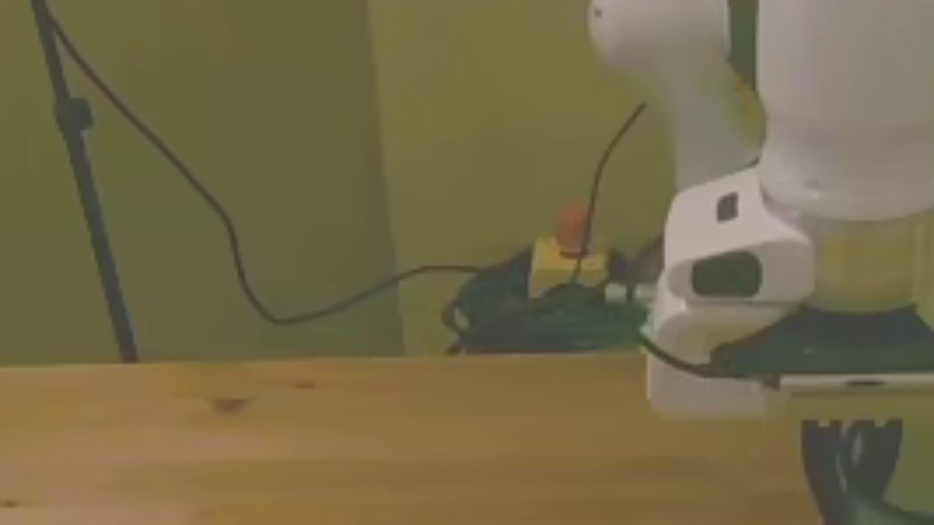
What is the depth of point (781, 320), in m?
0.63
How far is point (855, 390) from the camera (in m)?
0.65
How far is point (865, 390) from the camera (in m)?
0.65
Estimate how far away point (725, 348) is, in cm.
64.7
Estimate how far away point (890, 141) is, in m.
0.54
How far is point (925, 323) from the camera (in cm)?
62.4
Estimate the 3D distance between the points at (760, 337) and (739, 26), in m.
0.14
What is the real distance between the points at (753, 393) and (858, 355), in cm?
5.3
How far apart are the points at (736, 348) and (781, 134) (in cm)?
11.8
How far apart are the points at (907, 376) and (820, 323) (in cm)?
5.7
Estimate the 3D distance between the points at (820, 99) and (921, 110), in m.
0.04
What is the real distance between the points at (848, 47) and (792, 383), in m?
0.18
